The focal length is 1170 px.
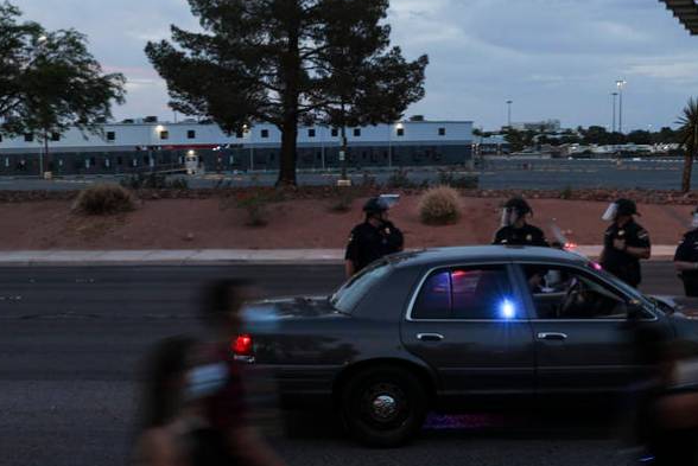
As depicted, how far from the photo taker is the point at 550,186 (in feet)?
161

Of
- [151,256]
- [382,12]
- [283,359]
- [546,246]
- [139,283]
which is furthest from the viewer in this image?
[382,12]

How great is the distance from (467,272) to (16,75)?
3098cm

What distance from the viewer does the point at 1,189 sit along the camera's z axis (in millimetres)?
48112

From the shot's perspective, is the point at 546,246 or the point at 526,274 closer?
the point at 526,274

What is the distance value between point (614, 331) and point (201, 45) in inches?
1150

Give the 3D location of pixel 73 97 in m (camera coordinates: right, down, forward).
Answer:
(-8.98, -4.39, 38.10)

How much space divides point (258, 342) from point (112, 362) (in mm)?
4907

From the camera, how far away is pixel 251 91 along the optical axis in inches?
1432

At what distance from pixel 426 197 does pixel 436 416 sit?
2180 cm

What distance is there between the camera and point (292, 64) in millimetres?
35970

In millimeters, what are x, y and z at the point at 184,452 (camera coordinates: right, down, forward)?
(-573, 766, 4022)

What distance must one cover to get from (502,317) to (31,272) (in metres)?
18.8

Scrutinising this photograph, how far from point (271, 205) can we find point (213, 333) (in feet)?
92.5

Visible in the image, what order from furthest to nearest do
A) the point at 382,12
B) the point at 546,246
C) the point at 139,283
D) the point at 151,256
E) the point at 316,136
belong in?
the point at 316,136 > the point at 382,12 > the point at 151,256 > the point at 139,283 > the point at 546,246

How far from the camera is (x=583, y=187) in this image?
1771 inches

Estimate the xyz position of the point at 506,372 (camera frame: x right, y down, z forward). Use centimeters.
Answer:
(114, 101, 842)

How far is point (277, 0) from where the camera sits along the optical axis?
35223mm

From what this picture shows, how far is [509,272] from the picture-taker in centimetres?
860

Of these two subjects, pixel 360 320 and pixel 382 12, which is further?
pixel 382 12

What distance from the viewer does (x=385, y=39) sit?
3659 centimetres

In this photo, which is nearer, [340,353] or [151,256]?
[340,353]

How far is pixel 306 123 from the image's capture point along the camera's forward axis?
3836 centimetres
